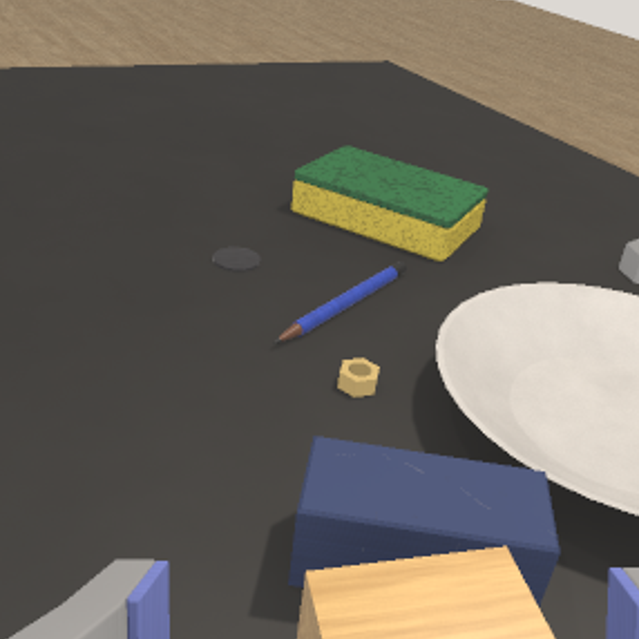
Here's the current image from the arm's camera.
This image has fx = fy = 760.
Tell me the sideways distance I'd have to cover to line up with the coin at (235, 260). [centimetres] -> 8.1 centimetres left.
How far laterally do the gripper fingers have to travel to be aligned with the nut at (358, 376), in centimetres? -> 1.2 centimetres left.
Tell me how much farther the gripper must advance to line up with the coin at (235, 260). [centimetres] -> 28.0 centimetres.
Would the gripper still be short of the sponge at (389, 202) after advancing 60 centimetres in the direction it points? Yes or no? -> No.
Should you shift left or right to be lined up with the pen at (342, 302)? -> Left.
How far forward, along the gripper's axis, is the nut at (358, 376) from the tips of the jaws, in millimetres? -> 190 millimetres.
